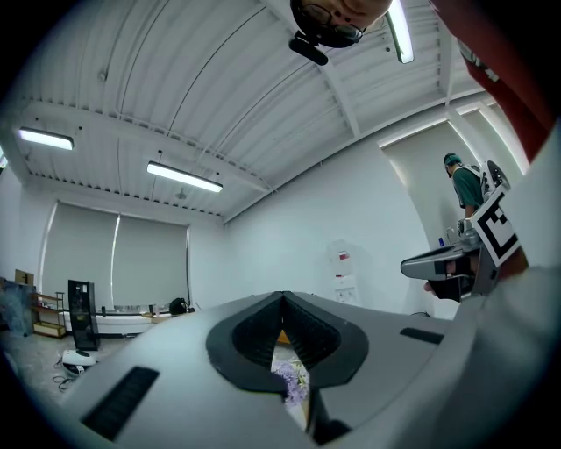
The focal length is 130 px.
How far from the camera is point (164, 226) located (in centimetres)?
253.0

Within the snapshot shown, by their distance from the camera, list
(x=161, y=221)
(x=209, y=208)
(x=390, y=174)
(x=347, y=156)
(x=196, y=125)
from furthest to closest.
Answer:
(x=209, y=208) > (x=161, y=221) > (x=347, y=156) > (x=390, y=174) > (x=196, y=125)

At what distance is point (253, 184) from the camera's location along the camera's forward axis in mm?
2288

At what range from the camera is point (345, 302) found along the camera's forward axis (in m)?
1.34

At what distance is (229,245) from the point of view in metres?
3.45

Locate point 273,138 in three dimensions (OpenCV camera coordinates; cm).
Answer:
(-9.8, -127.0, 169.9)

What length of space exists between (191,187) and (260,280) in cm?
230.2

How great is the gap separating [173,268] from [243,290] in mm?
1694

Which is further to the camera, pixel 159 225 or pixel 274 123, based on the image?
pixel 159 225

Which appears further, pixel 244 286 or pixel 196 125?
pixel 244 286

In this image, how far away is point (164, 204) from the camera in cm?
245.8

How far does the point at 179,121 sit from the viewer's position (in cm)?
108.8

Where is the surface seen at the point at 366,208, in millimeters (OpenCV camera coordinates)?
(1165, -260, 1610)

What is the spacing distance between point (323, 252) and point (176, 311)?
308.8 centimetres

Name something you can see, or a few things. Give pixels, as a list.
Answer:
- flowers [292, 381]

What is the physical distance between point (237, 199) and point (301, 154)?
5.721ft

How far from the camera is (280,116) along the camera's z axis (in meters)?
1.38

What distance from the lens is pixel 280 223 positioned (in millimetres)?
2472
